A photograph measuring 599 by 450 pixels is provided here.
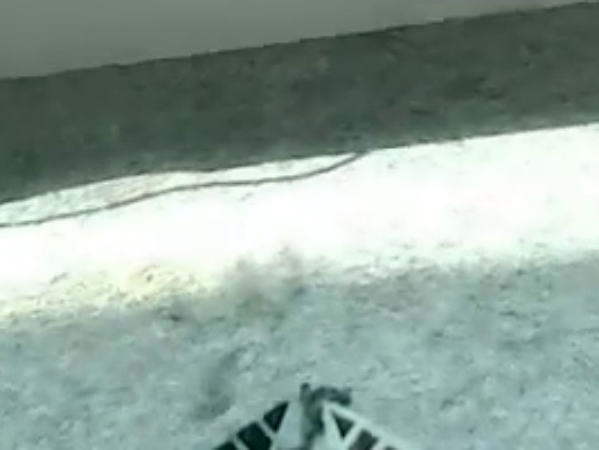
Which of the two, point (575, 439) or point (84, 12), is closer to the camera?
point (575, 439)

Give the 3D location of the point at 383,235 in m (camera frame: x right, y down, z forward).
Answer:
(0.029, 0.003, 0.342)

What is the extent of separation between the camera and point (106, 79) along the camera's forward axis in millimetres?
476

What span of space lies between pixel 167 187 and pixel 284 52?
0.106 meters

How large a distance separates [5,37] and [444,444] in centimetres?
31.8

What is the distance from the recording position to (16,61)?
493 mm

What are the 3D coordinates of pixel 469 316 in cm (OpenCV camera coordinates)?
(5.1, 2.7, 30.1)

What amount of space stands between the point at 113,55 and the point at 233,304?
201 mm

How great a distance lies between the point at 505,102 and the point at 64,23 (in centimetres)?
21.1

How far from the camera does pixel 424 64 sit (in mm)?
430

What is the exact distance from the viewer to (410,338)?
298 millimetres

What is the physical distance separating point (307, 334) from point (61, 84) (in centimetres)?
22.7

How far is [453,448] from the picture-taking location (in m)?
0.261

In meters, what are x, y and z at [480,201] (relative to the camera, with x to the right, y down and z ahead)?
(0.062, -0.008, 0.346)

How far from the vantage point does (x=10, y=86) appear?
490mm

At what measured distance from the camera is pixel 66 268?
36.3 cm

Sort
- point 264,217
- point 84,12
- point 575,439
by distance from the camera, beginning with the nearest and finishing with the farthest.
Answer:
point 575,439 < point 264,217 < point 84,12

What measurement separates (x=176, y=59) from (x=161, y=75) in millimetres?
15

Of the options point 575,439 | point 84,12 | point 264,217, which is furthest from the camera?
point 84,12

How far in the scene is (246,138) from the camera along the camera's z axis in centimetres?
41.0

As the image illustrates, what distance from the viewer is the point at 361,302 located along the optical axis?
1.035 feet

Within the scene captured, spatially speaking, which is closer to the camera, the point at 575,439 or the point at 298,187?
the point at 575,439
